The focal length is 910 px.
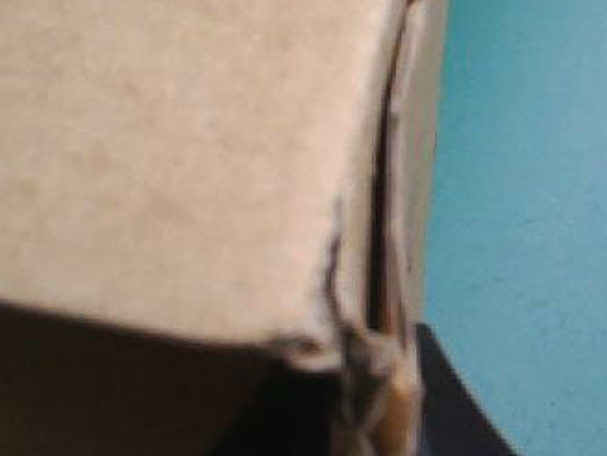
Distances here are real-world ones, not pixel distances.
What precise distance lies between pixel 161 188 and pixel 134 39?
0.022 meters

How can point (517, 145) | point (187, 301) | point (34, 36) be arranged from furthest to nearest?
point (517, 145) → point (34, 36) → point (187, 301)

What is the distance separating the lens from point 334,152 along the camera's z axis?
93mm

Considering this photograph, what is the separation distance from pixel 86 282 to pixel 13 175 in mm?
15

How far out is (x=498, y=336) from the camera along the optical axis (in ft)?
1.032

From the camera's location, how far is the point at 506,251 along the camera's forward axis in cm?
33.4

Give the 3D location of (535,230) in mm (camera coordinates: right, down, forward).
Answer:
(87, 1, 339)

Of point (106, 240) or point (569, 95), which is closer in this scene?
point (106, 240)

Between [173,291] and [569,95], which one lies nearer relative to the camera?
[173,291]

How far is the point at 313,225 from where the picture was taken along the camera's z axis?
0.288ft

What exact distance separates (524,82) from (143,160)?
1.040 ft

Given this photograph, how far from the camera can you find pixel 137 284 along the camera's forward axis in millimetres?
84

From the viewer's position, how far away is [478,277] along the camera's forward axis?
1.075ft

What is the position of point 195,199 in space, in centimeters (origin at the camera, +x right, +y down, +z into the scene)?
(-1.0, -0.3, 8.9)

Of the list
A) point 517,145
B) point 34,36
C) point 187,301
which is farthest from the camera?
point 517,145

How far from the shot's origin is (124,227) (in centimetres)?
8.8

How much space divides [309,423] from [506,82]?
1.033ft

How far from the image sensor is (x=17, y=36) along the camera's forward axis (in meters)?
0.103

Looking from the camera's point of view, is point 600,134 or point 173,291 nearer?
point 173,291

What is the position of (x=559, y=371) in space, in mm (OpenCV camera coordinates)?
(85, 48, 307)

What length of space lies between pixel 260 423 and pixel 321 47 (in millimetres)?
41

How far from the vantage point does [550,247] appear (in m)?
0.335
